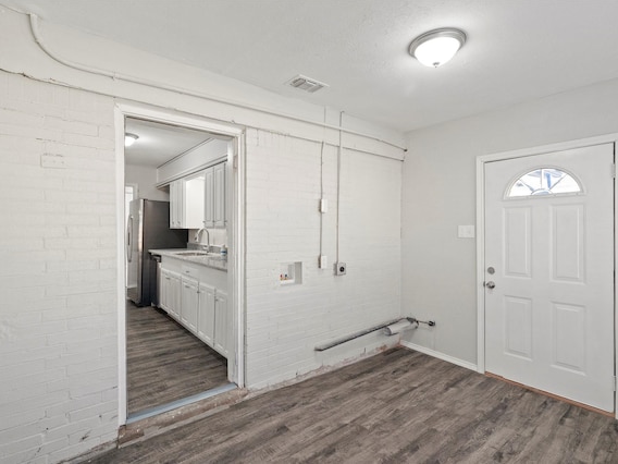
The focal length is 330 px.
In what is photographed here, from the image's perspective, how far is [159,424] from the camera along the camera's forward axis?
229 cm

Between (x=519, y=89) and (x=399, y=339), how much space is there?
9.47ft

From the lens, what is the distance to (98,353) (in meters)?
2.06

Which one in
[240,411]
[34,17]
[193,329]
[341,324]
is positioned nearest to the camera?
[34,17]

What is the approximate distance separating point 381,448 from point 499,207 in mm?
2377

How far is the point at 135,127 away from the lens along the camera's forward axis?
3.92m

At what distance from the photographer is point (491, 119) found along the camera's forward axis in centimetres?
326

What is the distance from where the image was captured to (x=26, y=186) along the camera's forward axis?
71.4 inches

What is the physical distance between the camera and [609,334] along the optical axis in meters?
2.61

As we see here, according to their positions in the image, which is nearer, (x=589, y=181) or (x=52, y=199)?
(x=52, y=199)

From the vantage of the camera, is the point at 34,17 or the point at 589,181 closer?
the point at 34,17

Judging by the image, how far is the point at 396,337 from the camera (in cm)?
404

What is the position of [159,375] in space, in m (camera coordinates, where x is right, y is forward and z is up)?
(-1.41, 3.09, -1.34)

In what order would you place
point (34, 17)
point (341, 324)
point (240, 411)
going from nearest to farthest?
point (34, 17), point (240, 411), point (341, 324)

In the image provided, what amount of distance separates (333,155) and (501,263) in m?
1.93

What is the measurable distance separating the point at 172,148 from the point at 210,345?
2.95 m

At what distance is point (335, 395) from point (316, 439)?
0.60m

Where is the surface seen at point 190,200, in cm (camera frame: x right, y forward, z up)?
(-193, 537, 51)

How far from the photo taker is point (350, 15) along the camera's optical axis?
1.84 meters

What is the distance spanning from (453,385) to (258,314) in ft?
6.27

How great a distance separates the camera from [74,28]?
6.31ft

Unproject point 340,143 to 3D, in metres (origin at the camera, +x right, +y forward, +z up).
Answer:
(0.31, 3.36, 0.90)

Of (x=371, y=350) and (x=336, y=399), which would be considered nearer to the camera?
(x=336, y=399)
